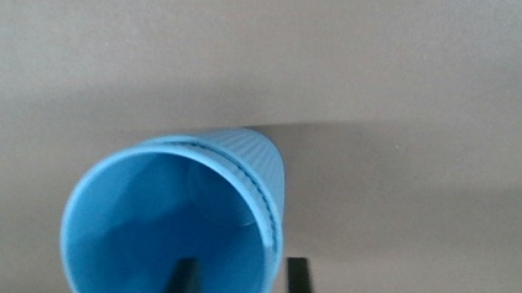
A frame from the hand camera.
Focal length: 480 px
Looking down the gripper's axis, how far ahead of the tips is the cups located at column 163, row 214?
8.9 centimeters.
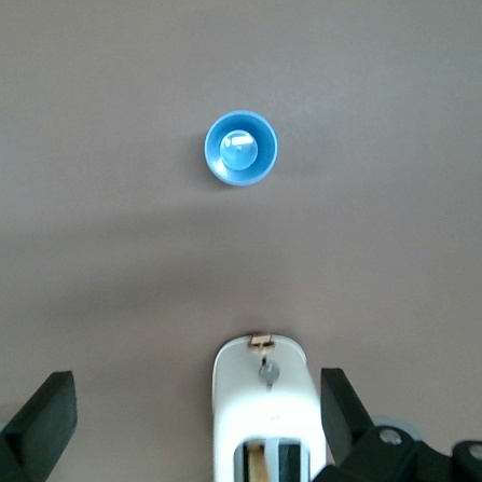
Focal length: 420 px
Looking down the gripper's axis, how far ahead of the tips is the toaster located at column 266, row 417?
27.1 centimeters.
